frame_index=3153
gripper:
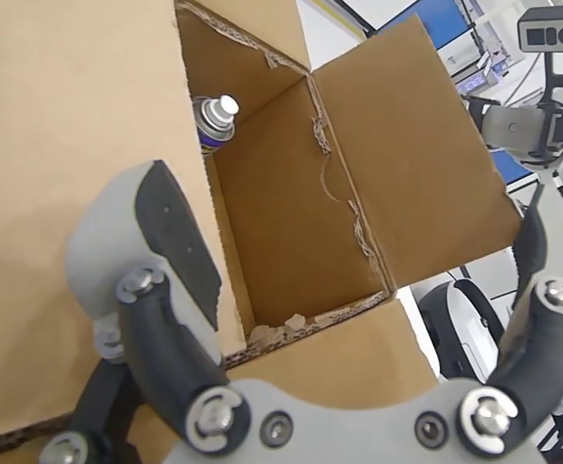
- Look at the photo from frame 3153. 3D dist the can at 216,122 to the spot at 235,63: 6 centimetres
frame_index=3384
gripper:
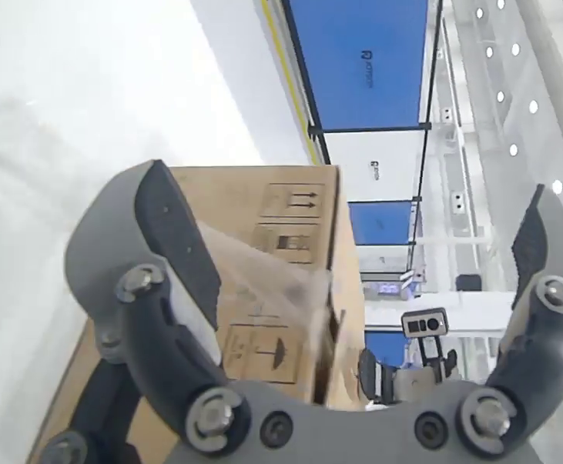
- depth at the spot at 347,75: 276 centimetres
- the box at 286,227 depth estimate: 29 centimetres
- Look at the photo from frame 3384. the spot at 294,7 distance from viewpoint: 231 centimetres
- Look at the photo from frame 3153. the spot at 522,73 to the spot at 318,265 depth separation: 533 centimetres
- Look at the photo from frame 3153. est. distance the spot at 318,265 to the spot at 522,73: 743 centimetres
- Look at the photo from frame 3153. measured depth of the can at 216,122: 32 centimetres
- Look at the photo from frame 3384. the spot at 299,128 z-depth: 318 centimetres
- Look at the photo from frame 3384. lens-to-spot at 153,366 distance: 7 centimetres
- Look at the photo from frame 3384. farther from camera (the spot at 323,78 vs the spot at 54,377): The spot at 323,78
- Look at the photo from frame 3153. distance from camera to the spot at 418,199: 31 centimetres
